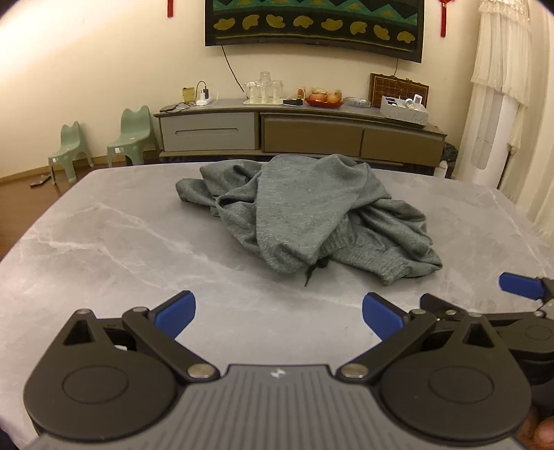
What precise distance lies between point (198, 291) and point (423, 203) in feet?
1.616

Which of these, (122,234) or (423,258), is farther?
(122,234)

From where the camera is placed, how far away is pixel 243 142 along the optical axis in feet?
4.660

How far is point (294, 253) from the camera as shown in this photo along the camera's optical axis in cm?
28.0

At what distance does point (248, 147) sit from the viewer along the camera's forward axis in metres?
1.437

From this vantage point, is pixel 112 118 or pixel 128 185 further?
pixel 112 118

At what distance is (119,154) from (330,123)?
1.380m

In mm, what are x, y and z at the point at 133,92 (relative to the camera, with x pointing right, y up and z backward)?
(-1077, 1050, -1482)

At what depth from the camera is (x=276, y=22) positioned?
45.24 inches

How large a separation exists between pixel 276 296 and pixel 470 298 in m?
0.302

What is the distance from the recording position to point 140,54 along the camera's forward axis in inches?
51.30

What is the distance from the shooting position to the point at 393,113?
124.2 cm

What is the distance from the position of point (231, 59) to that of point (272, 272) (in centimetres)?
160.6

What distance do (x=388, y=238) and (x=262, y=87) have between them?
1.308m

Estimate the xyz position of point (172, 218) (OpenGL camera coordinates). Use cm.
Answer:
(-18.7, 2.8, -43.0)

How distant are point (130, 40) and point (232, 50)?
798 millimetres

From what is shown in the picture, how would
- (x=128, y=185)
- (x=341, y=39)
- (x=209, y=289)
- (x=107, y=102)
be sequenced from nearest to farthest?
(x=209, y=289)
(x=128, y=185)
(x=341, y=39)
(x=107, y=102)

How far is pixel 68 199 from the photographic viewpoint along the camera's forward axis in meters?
0.504

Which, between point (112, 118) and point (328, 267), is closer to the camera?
point (328, 267)

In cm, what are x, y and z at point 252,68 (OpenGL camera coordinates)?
(-16.6, 106.9, -141.7)

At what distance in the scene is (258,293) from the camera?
0.303 m

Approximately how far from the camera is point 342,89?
1481 mm

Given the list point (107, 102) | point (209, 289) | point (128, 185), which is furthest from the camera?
point (107, 102)
